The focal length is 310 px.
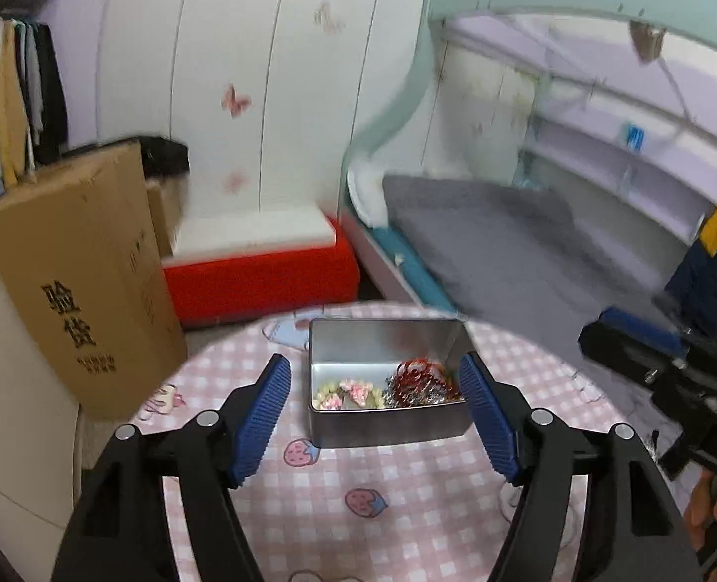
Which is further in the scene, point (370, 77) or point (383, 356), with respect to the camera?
point (370, 77)

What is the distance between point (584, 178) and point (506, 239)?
754mm

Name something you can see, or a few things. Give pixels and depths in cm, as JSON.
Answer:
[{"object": "tin", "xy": [387, 428], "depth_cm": 21.9}, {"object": "jewelry", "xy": [402, 387], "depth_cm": 28.2}]

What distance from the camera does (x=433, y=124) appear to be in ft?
4.364

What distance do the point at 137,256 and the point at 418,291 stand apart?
0.812 metres

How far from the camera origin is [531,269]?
3.007 feet

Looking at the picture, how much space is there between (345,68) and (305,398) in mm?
1275

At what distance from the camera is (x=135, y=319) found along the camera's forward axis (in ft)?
2.066

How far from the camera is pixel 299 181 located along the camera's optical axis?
4.286ft

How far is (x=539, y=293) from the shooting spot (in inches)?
32.20

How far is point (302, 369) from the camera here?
0.979 ft

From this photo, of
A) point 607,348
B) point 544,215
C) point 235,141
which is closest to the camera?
point 607,348

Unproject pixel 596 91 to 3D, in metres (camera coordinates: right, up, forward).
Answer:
(1.284, 1.077, 1.013)

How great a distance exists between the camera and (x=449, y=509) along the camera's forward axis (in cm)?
19.5

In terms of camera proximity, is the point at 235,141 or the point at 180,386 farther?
the point at 235,141

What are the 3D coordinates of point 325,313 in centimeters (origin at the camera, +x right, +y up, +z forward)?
(-3.9, -2.6, 36.6)

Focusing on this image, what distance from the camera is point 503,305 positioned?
0.775m

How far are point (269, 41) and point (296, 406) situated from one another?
4.123 ft
